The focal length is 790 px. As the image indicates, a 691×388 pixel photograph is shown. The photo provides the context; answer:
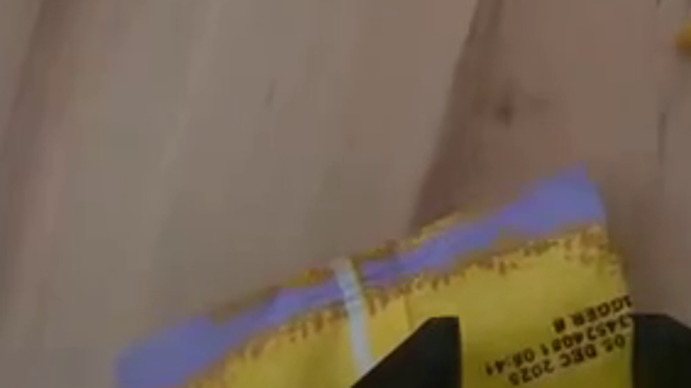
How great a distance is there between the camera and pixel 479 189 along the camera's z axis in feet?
0.401

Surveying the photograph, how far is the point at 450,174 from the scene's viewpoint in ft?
0.407

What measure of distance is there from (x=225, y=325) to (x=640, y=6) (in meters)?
0.081

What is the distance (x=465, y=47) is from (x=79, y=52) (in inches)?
2.70

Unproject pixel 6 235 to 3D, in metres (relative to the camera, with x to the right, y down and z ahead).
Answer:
(-0.058, 0.007, 0.147)

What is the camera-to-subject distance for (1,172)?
0.149 meters

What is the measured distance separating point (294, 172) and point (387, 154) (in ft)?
0.052

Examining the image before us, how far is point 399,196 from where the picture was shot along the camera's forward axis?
4.97 inches

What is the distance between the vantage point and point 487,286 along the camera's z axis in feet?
0.355

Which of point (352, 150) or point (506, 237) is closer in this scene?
point (506, 237)

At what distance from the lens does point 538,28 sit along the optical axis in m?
0.123

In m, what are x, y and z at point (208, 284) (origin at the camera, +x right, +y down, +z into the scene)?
(-0.022, 0.015, 0.134)

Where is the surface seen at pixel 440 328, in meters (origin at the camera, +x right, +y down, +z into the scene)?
(0.012, 0.017, 0.099)

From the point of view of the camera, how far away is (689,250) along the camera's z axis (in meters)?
0.112

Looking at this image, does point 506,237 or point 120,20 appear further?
point 120,20

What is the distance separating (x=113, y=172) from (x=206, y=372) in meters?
0.041

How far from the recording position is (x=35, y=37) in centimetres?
15.1

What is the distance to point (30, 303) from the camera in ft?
0.472

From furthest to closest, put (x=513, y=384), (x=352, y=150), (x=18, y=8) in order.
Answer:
(x=18, y=8), (x=352, y=150), (x=513, y=384)

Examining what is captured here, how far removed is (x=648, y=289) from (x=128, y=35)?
98 mm

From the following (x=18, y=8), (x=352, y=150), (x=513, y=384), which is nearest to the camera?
(x=513, y=384)

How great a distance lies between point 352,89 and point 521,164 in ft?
0.100

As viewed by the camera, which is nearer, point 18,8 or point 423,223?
point 423,223
